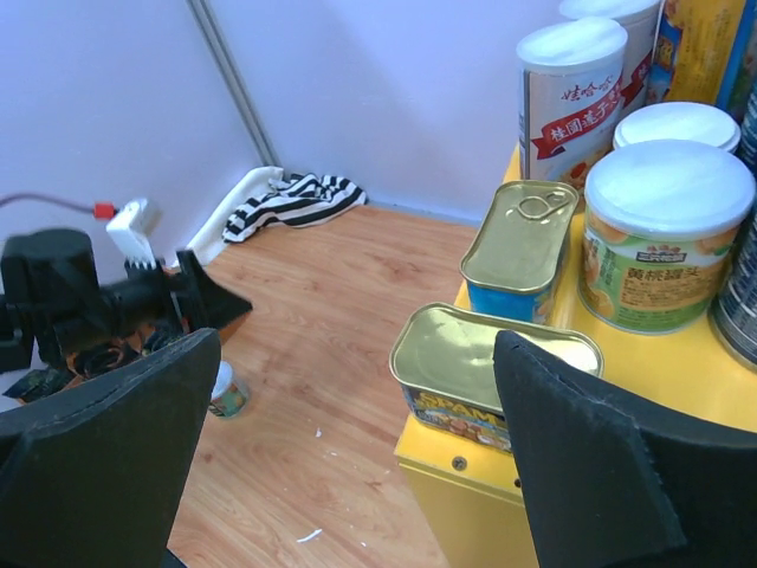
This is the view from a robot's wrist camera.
Distance from the claw tips to the white-lidded can at <571, 59> is estimated at 23.7 cm.
The axial distance from the jaws to the Spam tin at <511, 266> is 10.0 cm.
The side offset from the fingertips to the Spam tin at <511, 266> works out to 8.6 cm right.
